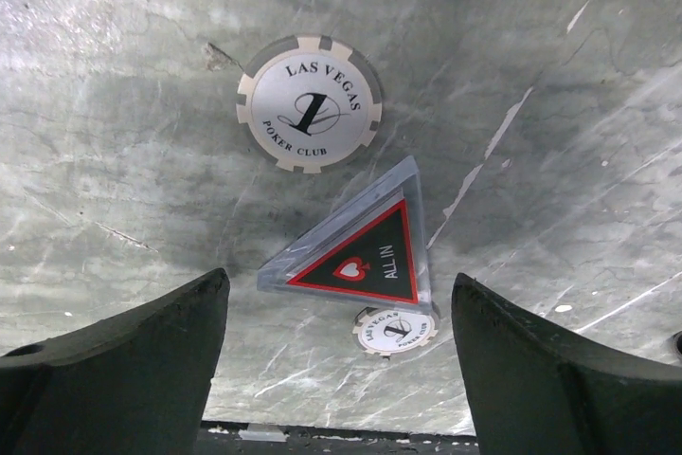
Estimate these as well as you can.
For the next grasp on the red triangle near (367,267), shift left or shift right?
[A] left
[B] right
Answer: [B]
